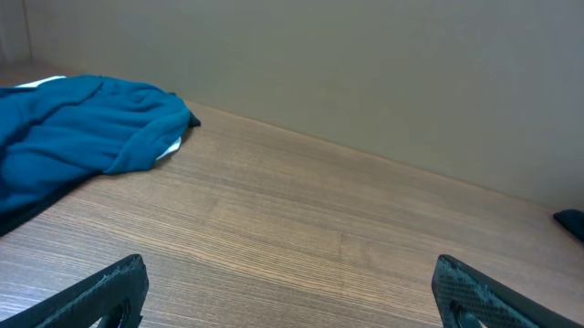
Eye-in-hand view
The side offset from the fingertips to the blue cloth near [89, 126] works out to 0.26 m left.
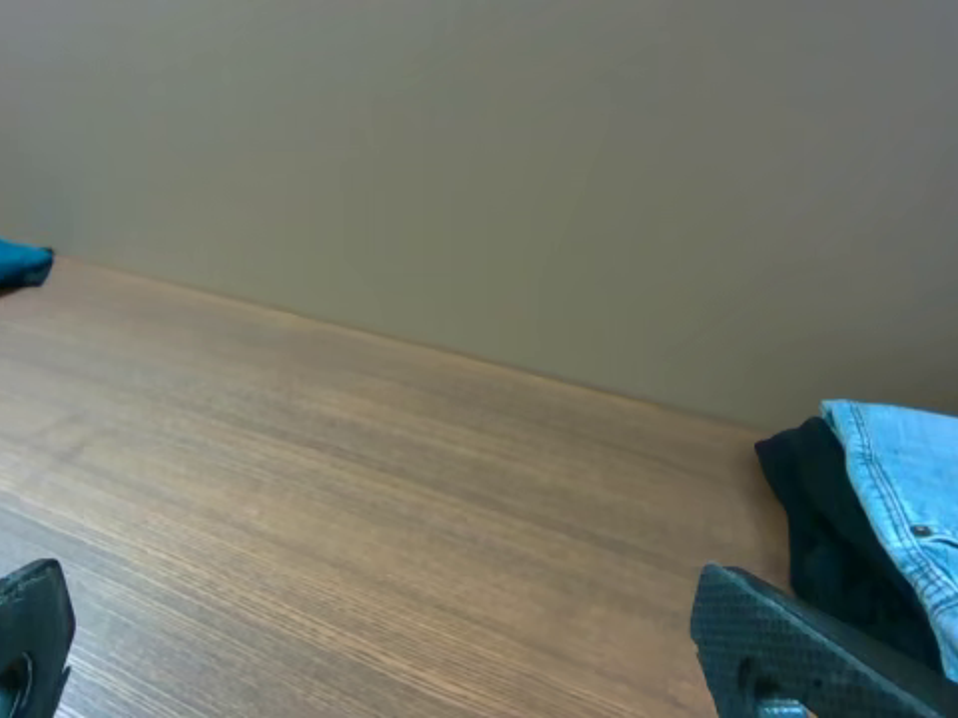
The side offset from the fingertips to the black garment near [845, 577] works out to 0.25 m right.
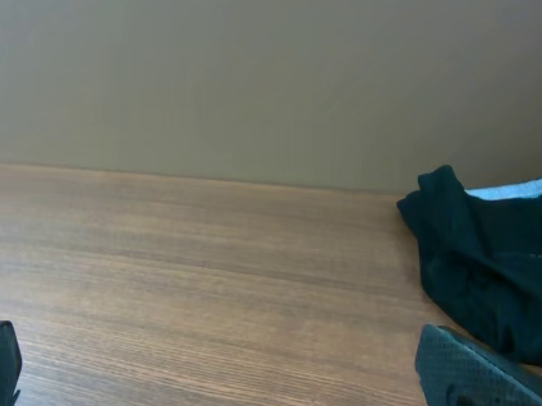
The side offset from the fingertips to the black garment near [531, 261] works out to 0.30 m right.
